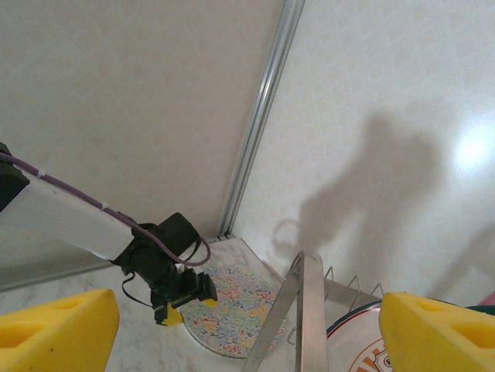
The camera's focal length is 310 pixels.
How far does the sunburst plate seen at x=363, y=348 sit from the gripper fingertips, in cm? 25.8 cm.
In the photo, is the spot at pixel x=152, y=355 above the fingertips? No.
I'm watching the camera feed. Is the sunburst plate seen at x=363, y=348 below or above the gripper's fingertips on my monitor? Below.
